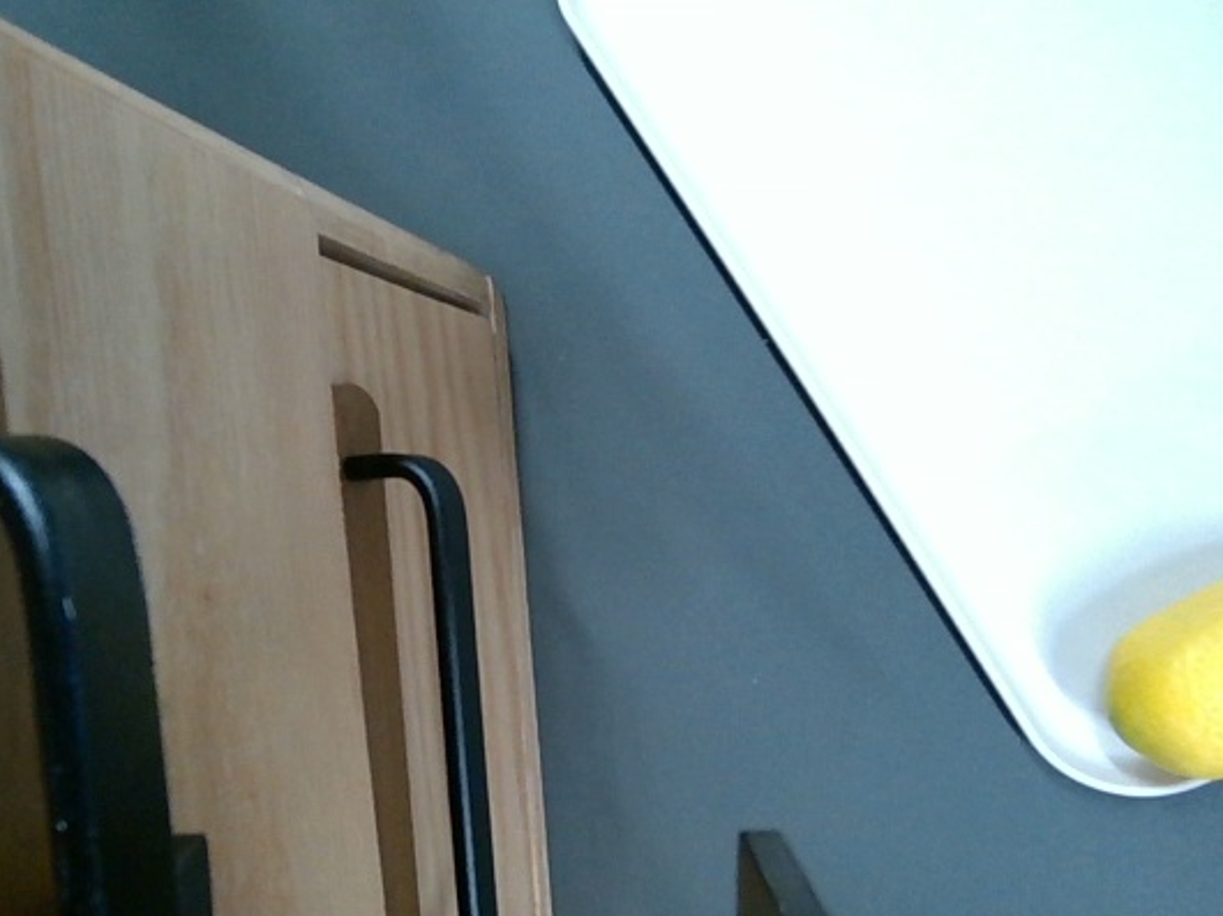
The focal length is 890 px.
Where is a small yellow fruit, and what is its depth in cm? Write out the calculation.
Pixel: (1182, 667)
Endpoints: (1179, 603), (1179, 771)
Size in pixels = 771 − 603 = 168 px
Physical size ≈ 5.0 cm
Depth = focal length × physical size / size in pixels = 890 × 5.0 / 168 = 26.5 cm
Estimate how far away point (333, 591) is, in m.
0.215
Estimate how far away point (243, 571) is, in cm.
18.7
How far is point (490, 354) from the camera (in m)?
0.360
